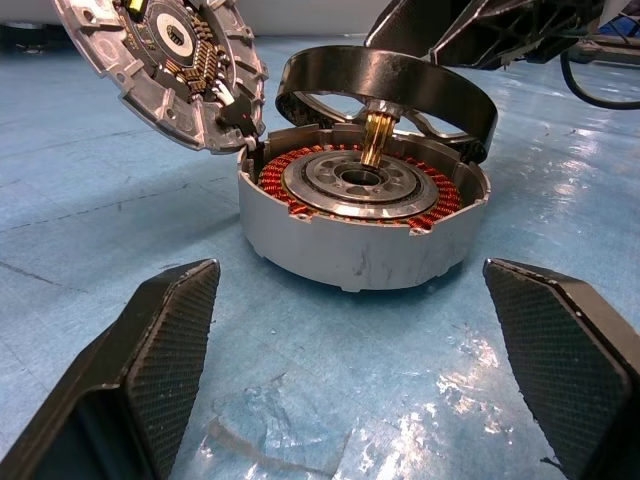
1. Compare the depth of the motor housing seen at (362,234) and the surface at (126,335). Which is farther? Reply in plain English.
The motor housing seen at (362,234) sits farther back.
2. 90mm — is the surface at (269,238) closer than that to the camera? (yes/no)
No.
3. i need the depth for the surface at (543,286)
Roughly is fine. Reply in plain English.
77mm, roughly.
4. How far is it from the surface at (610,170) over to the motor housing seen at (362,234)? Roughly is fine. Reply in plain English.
Approximately 255mm.
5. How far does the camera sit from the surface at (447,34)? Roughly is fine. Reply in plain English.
I'd say 137mm.
